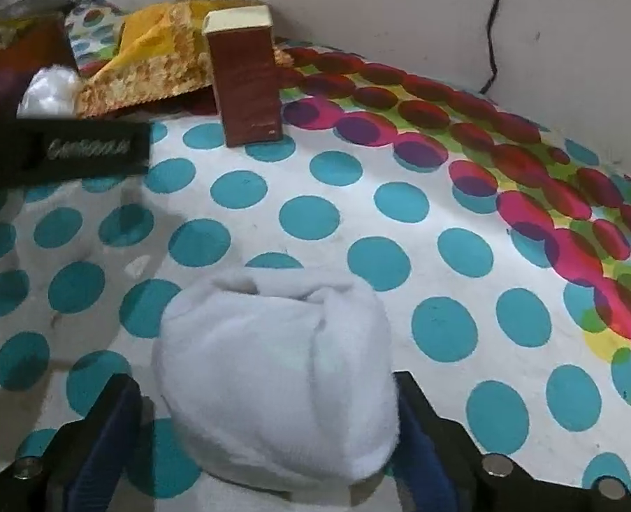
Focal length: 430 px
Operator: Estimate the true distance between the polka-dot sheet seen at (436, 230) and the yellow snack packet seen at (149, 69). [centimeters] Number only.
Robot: 16.3
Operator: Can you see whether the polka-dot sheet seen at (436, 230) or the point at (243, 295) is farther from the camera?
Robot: polka-dot sheet seen at (436, 230)
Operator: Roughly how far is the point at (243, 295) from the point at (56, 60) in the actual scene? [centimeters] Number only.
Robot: 24.0
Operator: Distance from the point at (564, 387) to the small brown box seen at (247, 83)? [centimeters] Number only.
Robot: 17.4
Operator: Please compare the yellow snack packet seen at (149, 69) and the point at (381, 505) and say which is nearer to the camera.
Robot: point at (381, 505)
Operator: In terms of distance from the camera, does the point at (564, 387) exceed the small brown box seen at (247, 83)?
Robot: no
